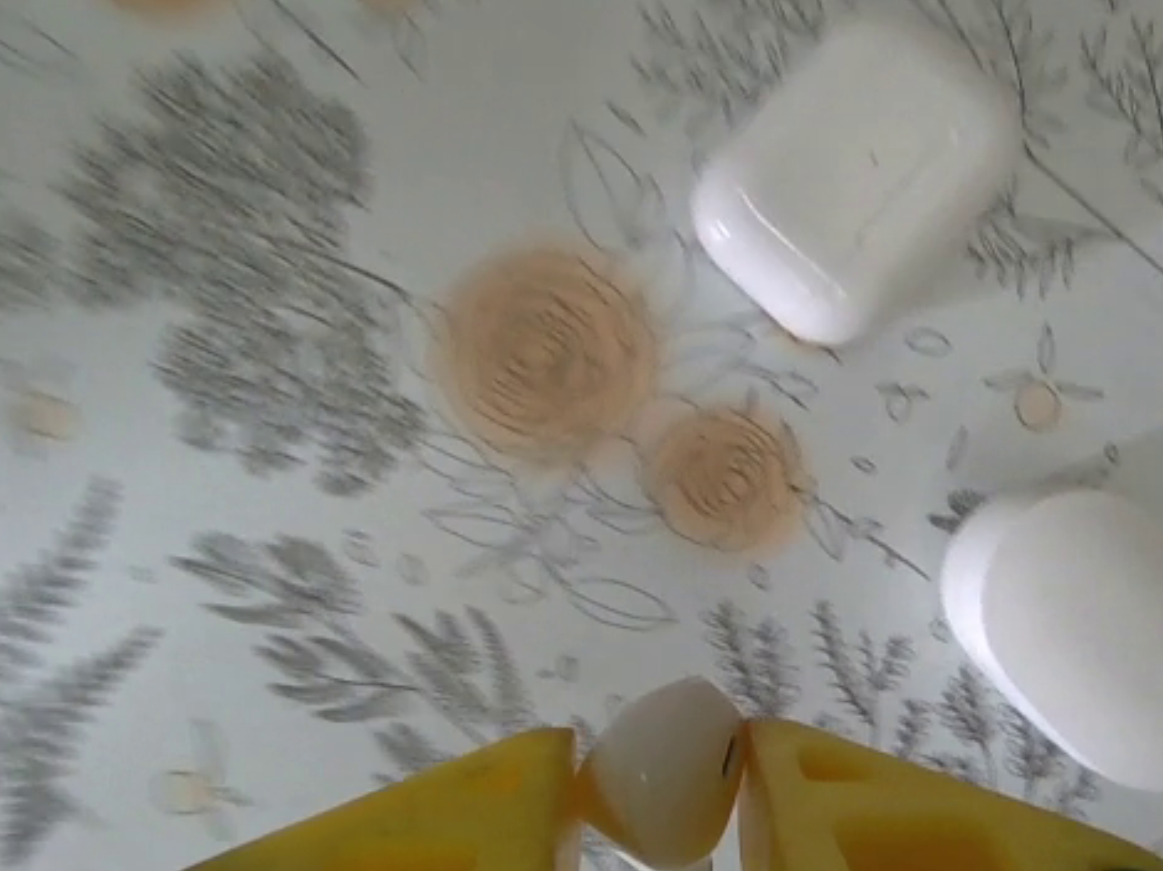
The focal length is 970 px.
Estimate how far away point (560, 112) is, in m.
0.18
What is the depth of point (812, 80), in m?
0.17
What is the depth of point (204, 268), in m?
0.18
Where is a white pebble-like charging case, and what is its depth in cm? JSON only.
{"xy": [869, 164], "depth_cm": 16.9}
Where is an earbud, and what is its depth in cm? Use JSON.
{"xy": [659, 778], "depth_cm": 8.0}
